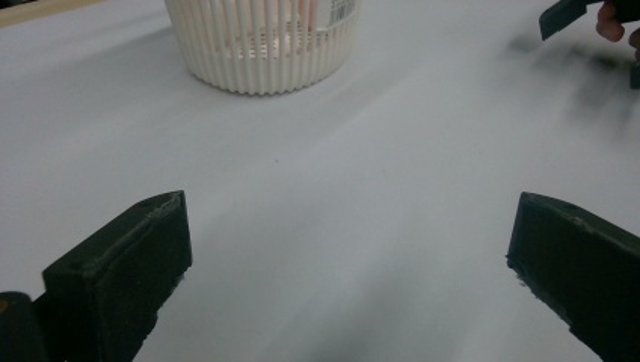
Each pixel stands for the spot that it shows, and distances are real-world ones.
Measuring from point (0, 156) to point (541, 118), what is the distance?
36.7 centimetres

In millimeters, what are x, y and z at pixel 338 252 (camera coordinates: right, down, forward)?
(10, 36, 167)

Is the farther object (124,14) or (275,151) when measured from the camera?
(124,14)

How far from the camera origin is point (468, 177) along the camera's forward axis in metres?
0.207

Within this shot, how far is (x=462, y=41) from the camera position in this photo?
32.6cm

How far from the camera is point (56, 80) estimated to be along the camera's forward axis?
0.786ft

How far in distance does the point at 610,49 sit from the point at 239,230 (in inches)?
16.49

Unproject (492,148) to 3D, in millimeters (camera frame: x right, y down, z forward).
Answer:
(120, -23, 227)

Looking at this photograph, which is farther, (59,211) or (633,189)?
(633,189)

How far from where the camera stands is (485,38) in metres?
0.335

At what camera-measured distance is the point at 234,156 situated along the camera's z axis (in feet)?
0.670

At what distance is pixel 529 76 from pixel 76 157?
1.174ft

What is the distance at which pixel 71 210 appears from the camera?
172 mm

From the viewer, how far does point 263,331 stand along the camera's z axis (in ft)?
0.462

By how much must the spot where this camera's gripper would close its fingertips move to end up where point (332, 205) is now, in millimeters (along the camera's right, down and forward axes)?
(-2, 6, 72)

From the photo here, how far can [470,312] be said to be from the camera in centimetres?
15.2

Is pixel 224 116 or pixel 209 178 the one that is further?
pixel 224 116

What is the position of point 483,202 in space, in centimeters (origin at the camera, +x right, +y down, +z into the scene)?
(9.8, 1.3, 19.5)

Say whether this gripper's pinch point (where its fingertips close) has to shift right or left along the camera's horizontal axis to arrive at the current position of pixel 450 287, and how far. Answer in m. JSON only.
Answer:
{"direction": "right", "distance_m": 0.054}

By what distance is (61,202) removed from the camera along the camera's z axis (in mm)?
174

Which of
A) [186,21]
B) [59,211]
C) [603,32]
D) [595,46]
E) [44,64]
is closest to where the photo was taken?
[59,211]

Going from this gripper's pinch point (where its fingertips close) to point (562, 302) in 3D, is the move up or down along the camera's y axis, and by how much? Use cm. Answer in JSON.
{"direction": "down", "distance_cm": 2.1}

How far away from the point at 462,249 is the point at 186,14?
0.703ft

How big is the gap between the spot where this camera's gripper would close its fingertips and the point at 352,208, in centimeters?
7.3

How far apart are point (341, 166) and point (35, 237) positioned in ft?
0.540

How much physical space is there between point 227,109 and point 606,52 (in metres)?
0.383

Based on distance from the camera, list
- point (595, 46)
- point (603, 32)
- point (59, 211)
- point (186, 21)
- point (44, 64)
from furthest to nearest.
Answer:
point (595, 46) > point (603, 32) > point (44, 64) > point (186, 21) > point (59, 211)
